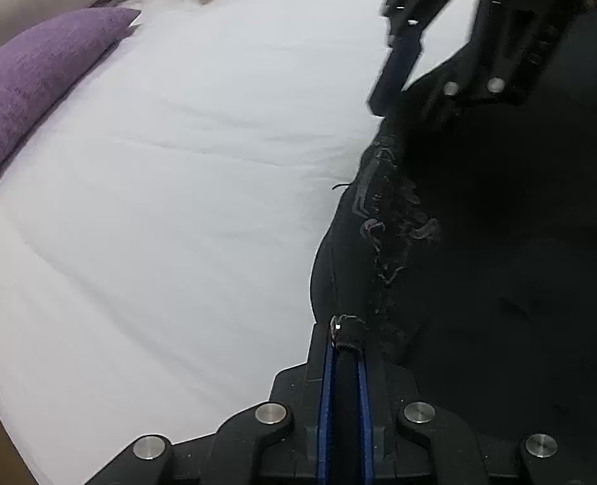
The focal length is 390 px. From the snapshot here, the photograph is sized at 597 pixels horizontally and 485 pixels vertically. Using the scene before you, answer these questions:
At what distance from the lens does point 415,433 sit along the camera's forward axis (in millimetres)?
72

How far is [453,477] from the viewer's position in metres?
0.058

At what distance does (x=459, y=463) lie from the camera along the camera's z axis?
61mm

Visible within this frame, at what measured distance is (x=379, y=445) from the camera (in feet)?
0.237

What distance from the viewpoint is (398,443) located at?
0.073 metres

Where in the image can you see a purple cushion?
(22, 91)

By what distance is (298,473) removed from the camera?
0.066 m

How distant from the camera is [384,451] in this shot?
0.231ft

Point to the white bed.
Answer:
(176, 179)
